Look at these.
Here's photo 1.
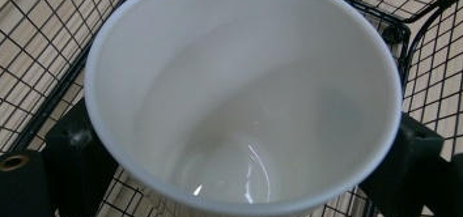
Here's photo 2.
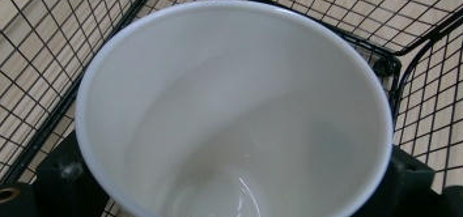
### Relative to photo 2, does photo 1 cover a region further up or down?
down

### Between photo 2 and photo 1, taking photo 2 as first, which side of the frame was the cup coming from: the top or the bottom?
the bottom

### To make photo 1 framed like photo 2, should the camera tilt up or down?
up

